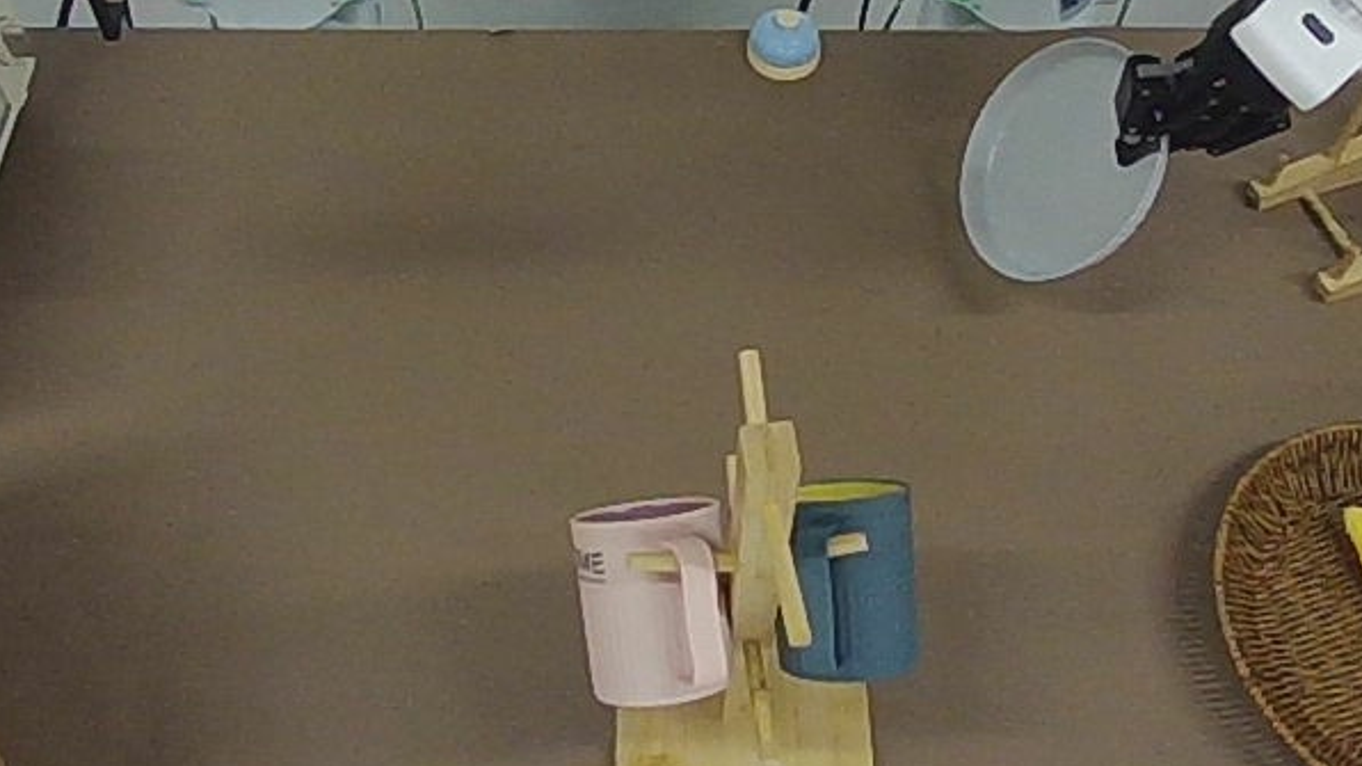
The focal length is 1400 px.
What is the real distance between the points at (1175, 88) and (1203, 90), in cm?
1.8
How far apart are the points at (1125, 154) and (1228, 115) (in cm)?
8.2
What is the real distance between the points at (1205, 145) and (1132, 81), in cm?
9.5
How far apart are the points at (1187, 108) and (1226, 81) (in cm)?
5.0
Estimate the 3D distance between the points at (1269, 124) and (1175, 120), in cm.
7.1
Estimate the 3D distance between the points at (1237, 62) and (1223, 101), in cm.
5.8
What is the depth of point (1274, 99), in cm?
87.9
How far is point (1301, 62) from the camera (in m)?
0.80
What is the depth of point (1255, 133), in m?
0.96
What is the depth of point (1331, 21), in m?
0.81
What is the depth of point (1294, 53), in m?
0.80
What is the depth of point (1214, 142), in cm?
97.6
